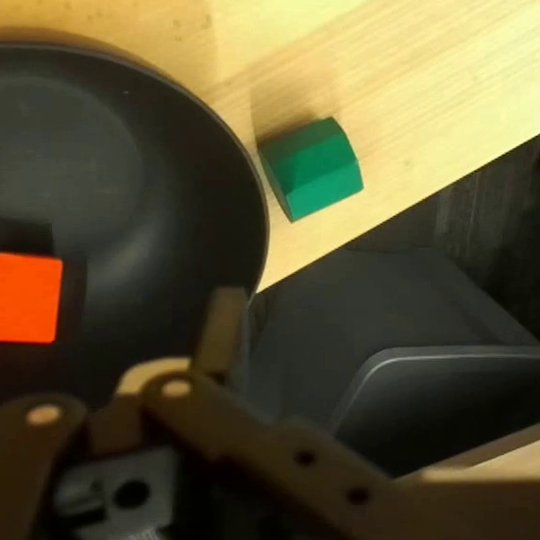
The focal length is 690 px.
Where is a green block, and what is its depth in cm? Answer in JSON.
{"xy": [312, 168], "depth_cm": 31.3}
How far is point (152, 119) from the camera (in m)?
0.287
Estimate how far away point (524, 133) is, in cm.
39.5
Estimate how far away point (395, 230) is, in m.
1.687
